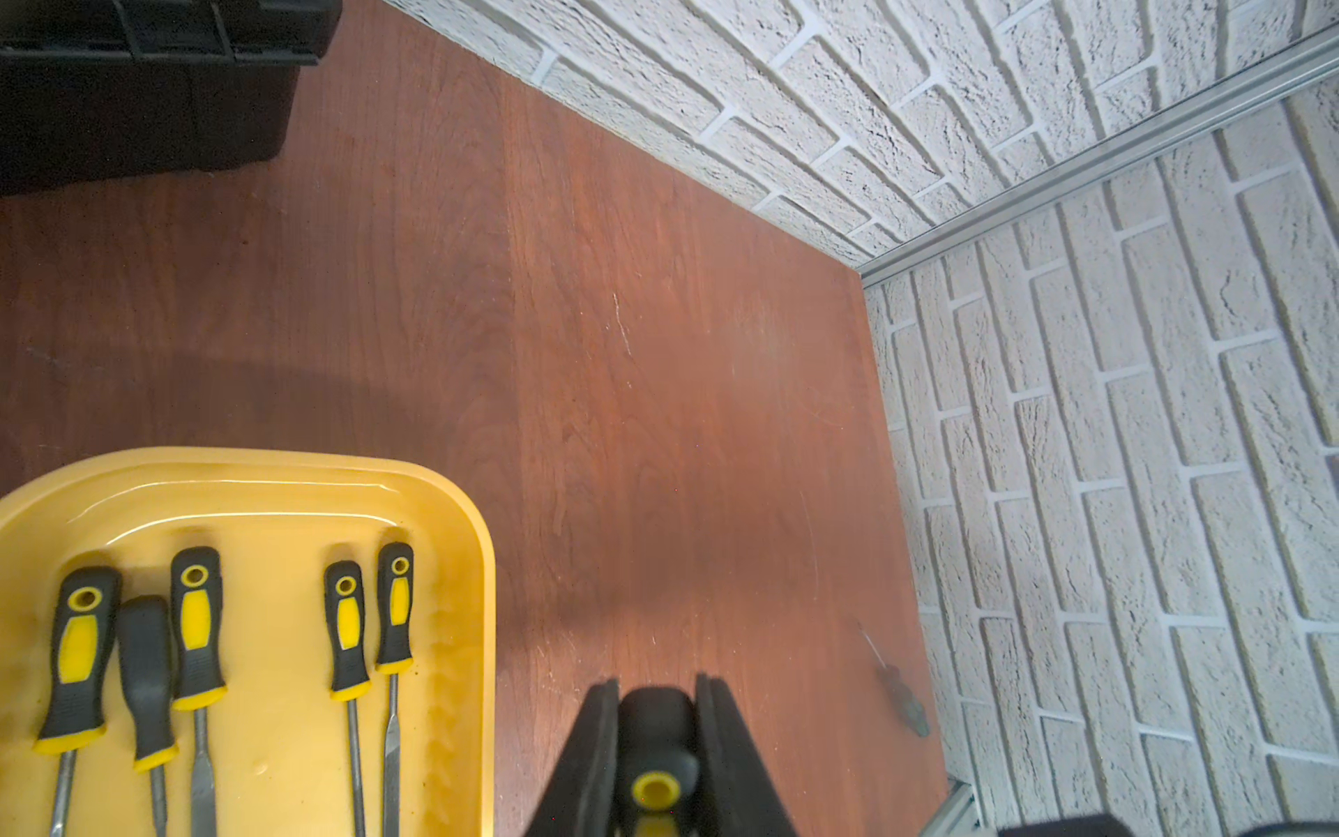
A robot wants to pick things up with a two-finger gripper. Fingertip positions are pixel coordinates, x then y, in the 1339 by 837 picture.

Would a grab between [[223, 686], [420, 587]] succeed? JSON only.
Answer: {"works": false, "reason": "blocked"}

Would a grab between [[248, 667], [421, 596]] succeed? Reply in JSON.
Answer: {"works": false, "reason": "blocked"}

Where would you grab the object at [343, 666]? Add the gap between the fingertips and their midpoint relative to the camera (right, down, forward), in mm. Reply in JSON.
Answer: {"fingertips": [[336, 549], [351, 710]], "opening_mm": 75, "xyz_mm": [-162, 96, 239]}

